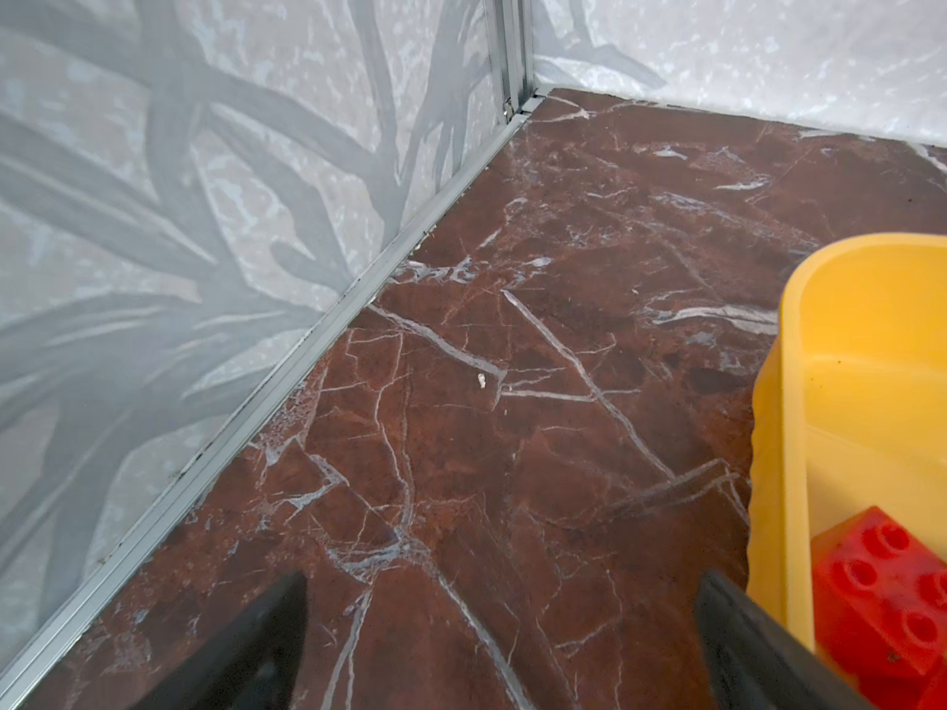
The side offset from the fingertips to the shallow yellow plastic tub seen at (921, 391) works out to 196mm right.
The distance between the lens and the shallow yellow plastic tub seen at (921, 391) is 187mm.
